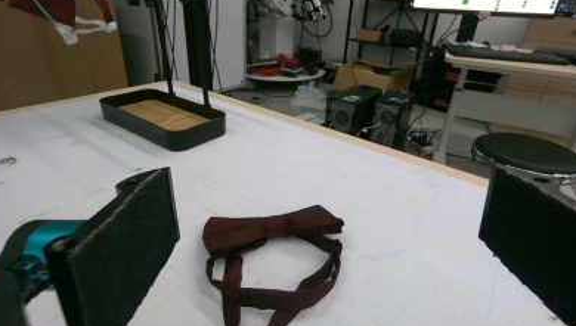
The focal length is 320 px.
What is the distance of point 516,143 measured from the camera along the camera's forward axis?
3.518ft

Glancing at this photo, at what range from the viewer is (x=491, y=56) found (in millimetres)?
1246

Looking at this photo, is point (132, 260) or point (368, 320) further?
point (368, 320)

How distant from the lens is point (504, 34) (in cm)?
239.2

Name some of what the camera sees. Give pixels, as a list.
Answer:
- bow tie (276, 230)

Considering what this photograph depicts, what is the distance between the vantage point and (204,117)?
1.671 ft

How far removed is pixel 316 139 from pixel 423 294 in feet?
0.94

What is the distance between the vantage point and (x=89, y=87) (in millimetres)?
1824

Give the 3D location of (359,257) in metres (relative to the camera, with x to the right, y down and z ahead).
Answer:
(0.061, 0.080, 0.271)

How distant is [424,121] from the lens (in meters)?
2.42

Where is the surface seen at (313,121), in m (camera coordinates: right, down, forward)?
(0.156, -0.247, 1.920)

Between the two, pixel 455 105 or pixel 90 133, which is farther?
pixel 455 105

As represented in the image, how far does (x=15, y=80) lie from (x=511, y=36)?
3142 millimetres

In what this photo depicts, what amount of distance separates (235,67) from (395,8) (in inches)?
62.97

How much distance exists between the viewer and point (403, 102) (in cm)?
173.3

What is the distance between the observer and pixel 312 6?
2861 mm

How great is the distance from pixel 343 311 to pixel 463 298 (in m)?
0.09
